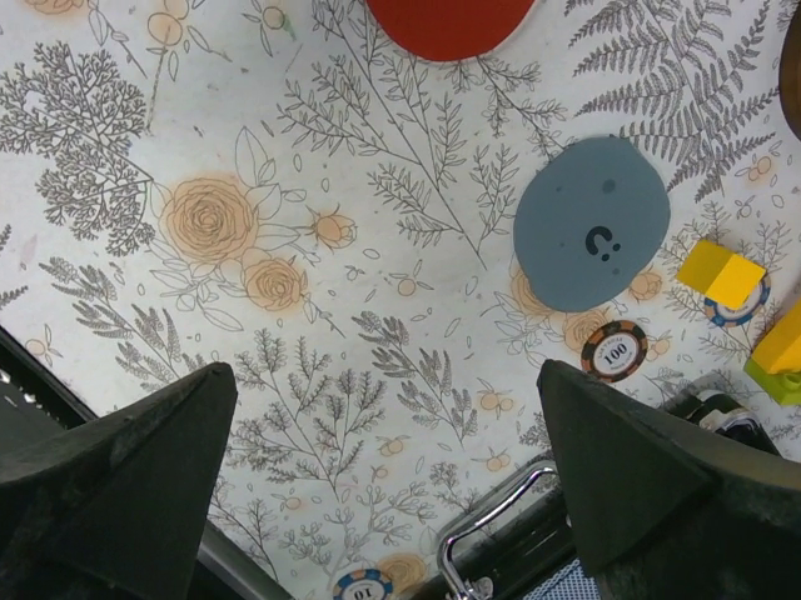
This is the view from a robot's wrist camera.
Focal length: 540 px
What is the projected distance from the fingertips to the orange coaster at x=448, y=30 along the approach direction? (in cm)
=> ~15.2 centimetres.
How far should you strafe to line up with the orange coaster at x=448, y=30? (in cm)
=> 2.5 centimetres to the right.
